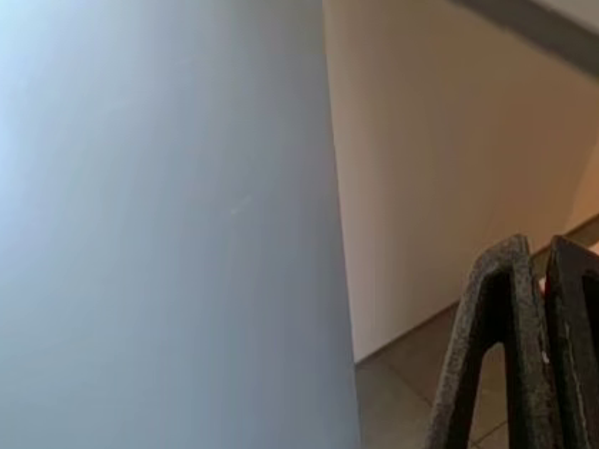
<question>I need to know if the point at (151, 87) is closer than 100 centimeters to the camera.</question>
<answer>yes</answer>
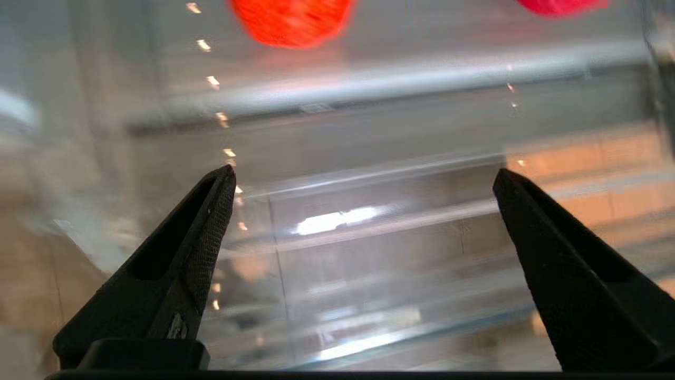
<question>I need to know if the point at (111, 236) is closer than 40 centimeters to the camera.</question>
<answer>yes</answer>
